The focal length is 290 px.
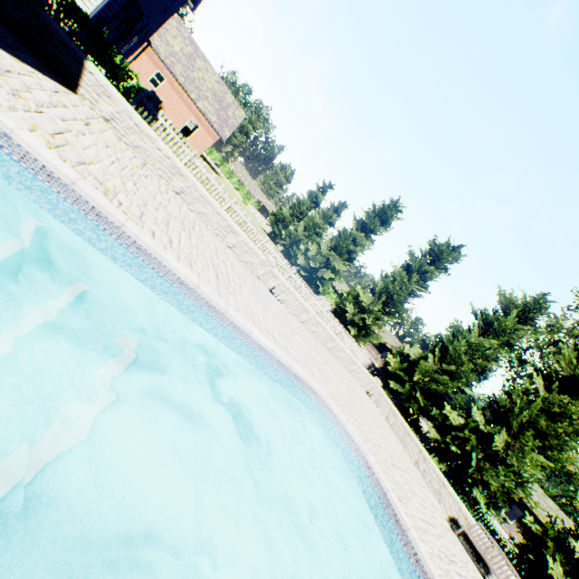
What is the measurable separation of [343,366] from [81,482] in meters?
13.3

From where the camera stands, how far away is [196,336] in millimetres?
6297

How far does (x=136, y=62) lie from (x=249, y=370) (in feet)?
116

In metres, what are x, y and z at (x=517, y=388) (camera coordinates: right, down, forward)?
(11.10, 4.83, 14.12)

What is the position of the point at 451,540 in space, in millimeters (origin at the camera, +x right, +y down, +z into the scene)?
(5478, 8469, 9766)

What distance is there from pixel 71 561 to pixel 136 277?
3951mm

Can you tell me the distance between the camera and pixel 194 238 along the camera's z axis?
7828 mm

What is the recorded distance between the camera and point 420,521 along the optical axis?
26.2 feet

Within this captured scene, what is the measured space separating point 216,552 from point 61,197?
6.52 m

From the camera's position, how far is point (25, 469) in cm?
354

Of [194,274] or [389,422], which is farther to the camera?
[389,422]

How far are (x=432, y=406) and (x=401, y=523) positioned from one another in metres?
12.7

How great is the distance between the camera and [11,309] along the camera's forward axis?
4180mm

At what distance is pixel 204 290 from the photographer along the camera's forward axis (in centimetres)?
577

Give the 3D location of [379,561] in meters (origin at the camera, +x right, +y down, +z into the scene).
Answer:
(2.07, 6.25, 6.65)

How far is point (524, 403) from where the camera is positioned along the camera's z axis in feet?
45.3

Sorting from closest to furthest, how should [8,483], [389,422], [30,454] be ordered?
[8,483], [30,454], [389,422]

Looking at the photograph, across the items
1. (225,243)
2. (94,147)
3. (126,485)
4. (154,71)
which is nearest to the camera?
(126,485)

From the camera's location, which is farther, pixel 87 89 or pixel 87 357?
pixel 87 89

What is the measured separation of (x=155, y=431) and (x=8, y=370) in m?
2.74

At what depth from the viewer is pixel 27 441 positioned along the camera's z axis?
3.73 metres

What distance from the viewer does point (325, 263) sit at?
30.3 meters
